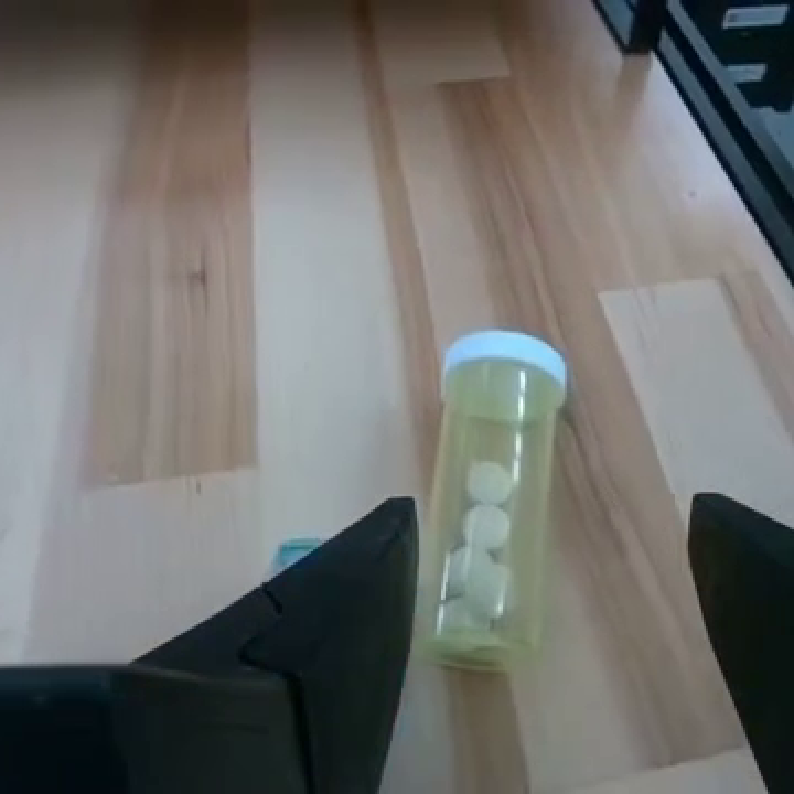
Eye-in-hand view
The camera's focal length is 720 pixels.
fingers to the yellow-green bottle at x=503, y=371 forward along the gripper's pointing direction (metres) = 0.042
